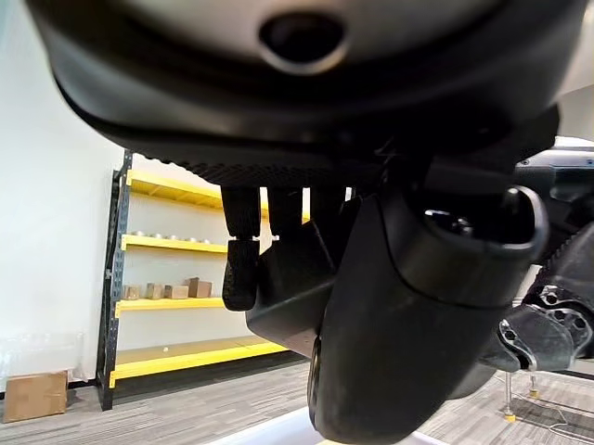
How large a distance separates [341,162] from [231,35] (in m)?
0.033

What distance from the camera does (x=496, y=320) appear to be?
0.219 feet

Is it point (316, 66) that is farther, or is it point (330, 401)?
point (330, 401)

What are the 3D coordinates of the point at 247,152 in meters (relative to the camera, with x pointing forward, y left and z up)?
(0.064, 0.013, 0.019)

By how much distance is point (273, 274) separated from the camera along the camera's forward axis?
0.117 metres

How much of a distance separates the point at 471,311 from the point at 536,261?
127 millimetres

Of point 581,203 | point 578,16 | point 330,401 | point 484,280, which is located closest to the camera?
point 578,16

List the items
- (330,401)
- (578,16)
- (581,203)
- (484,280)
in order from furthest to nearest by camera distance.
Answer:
(581,203) > (330,401) > (484,280) > (578,16)

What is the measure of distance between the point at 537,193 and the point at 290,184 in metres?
0.150

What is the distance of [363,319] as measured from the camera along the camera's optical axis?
0.074 metres

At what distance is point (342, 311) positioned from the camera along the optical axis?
0.082 meters

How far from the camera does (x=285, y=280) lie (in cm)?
11.0

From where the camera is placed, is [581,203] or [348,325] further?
[581,203]

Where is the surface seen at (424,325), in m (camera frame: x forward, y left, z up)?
(0.067, -0.028, -0.021)

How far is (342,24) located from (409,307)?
0.057 m

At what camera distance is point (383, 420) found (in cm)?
8.2

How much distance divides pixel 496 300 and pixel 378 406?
0.043 meters

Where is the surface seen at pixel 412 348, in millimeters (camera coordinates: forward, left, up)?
(70, -26, -27)

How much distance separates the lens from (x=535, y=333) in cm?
13.3

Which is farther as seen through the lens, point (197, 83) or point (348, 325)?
point (348, 325)

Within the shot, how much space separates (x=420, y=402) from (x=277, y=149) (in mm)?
76

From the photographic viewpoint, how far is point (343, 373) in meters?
0.082

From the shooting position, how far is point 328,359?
0.088 meters
